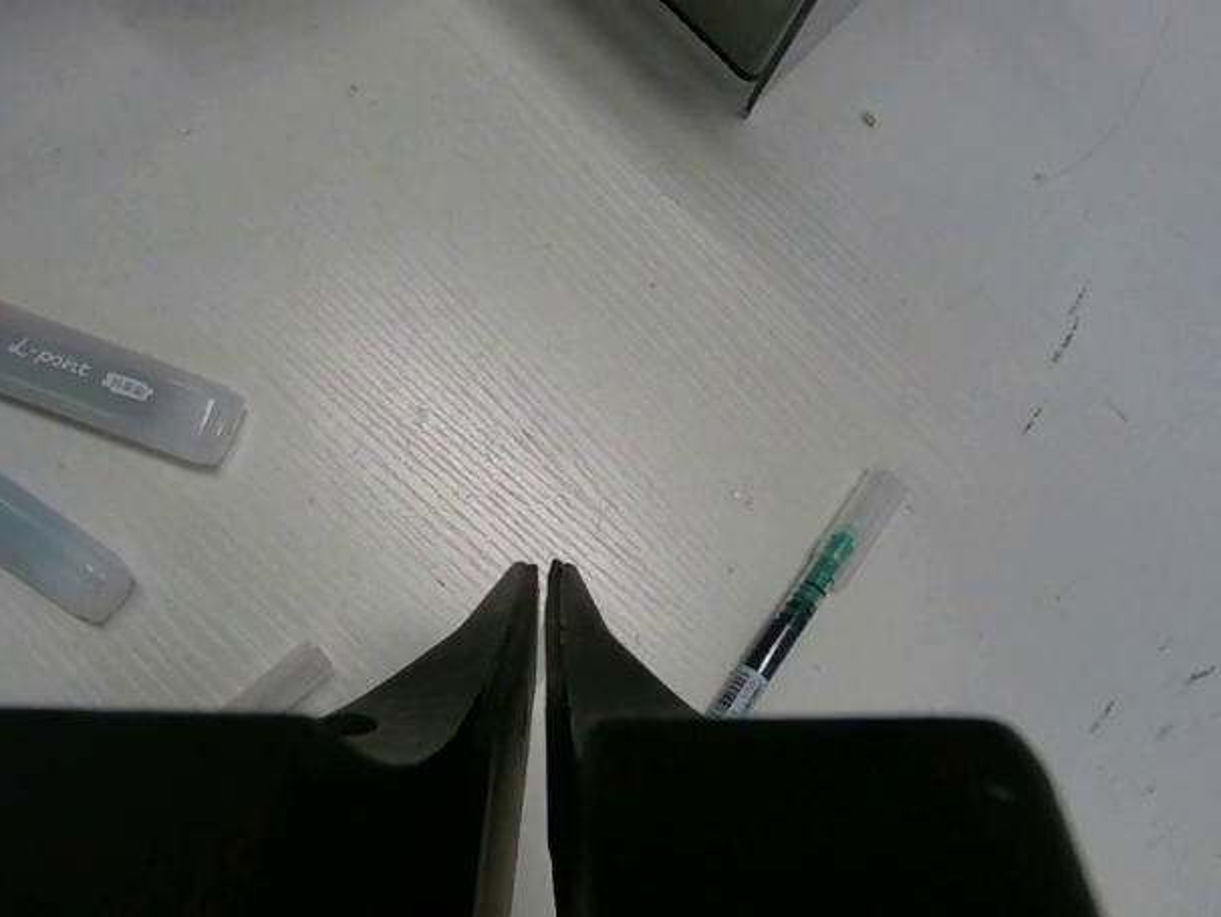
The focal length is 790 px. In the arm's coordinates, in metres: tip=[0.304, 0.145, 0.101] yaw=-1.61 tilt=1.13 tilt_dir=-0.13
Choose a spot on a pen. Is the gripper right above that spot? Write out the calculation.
Pen: at (873, 502)
Going straight down, the gripper lands at: (498, 619)
Gap right in the image ≈ 0.123 m
Gap up in the image ≈ 0.042 m
Image right, in the arm's axes = (cos(yaw), sin(yaw)) = (cos(-1.61), sin(-1.61)) = (-0.039, -0.999)
Image up, in the arm's axes = (-sin(yaw), cos(yaw)) = (0.999, -0.039)
Move = gap right · image right + gap up · image up = 0.123 · (-0.039, -0.999) + 0.042 · (0.999, -0.039) = (0.037, -0.125) m
New position = tip + move = (0.304, 0.145) + (0.037, -0.125) = (0.341, 0.020) m
Distance to move = √(0.037² + (-0.125)²) = 0.130 m
Lined up (within 0.02 m)? 0.130 ≥ 0.02, so no
